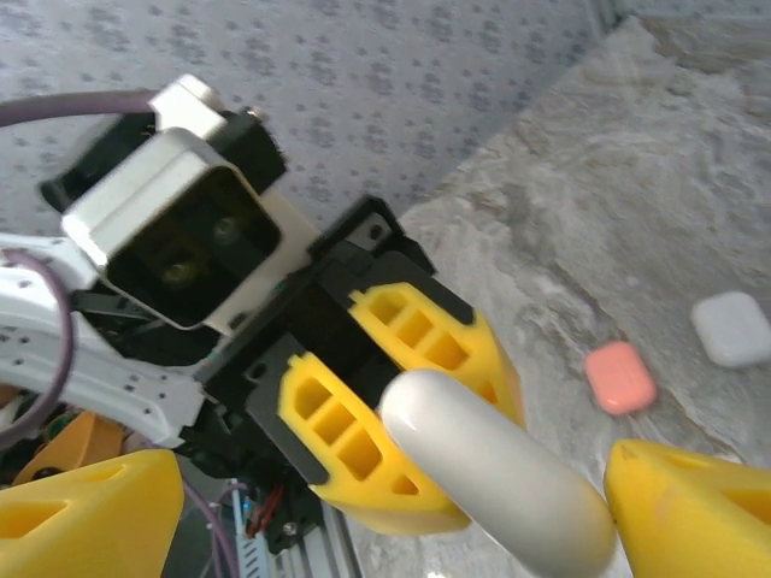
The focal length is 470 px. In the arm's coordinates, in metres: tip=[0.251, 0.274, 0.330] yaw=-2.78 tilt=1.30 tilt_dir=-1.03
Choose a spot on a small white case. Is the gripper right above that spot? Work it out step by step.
Small white case: pixel (733, 328)
Spot straight below the gripper: (423, 489)
Error right in the picture ≈ 0.125 m
Error up in the picture ≈ 0.187 m
Picture right, in the arm's axes = (cos(yaw), sin(yaw)) = (cos(-2.78), sin(-2.78)) = (-0.935, -0.354)
Picture up, in the arm's axes = (-sin(yaw), cos(yaw)) = (0.354, -0.935)
Move = error right * picture right + error up * picture up = 0.125 * (-0.935, -0.354) + 0.187 * (0.354, -0.935) = (-0.051, -0.219) m
Target = tip + move = (0.251, 0.274) + (-0.051, -0.219) = (0.200, 0.055) m
Distance to move = sqrt((-0.051)^2 + (-0.219)^2) = 0.225 m
Lined up (within 0.02 m)? 0.225 >= 0.02, so no
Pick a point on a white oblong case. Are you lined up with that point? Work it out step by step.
White oblong case: pixel (506, 489)
Spot straight below the gripper: (423, 489)
Error right in the picture ≈ 0.019 m
Error up in the picture ≈ -0.004 m
Picture right, in the arm's axes = (cos(yaw), sin(yaw)) = (cos(-2.78), sin(-2.78)) = (-0.935, -0.354)
Picture up, in the arm's axes = (-sin(yaw), cos(yaw)) = (0.354, -0.935)
Move = error right * picture right + error up * picture up = 0.019 * (-0.935, -0.354) + (-0.004) * (0.354, -0.935) = (-0.019, -0.003) m
Target = tip + move = (0.251, 0.274) + (-0.019, -0.003) = (0.232, 0.271) m
Distance to move = sqrt((-0.019)^2 + (-0.003)^2) = 0.019 m
Lined up (within 0.02 m)? 0.019 < 0.02, so yes
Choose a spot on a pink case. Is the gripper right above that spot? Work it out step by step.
Pink case: pixel (622, 376)
Spot straight below the gripper: (423, 489)
Error right in the picture ≈ 0.040 m
Error up in the picture ≈ 0.178 m
Picture right, in the arm's axes = (cos(yaw), sin(yaw)) = (cos(-2.78), sin(-2.78)) = (-0.935, -0.354)
Picture up, in the arm's axes = (-sin(yaw), cos(yaw)) = (0.354, -0.935)
Move = error right * picture right + error up * picture up = 0.040 * (-0.935, -0.354) + 0.178 * (0.354, -0.935) = (0.026, -0.181) m
Target = tip + move = (0.251, 0.274) + (0.026, -0.181) = (0.277, 0.093) m
Distance to move = sqrt(0.026^2 + (-0.181)^2) = 0.183 m
Lined up (within 0.02 m)? 0.183 >= 0.02, so no
